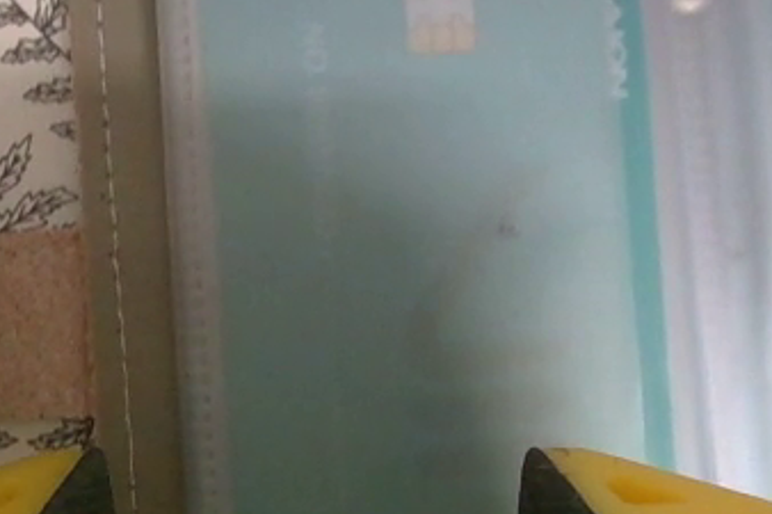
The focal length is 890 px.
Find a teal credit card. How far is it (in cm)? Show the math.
Pixel: (416, 243)
Edges: (181, 307), (659, 275)
Span in pixels = sqrt((659 - 181)**2 + (307 - 275)**2) = 479 px
Actual span ~ 5.9 cm
Depth = focal length * actual span / span in pixels = 890 * 5.9 / 479 = 11.0 cm
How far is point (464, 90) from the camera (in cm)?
10.6
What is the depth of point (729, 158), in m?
0.114
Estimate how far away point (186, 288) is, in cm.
10.3
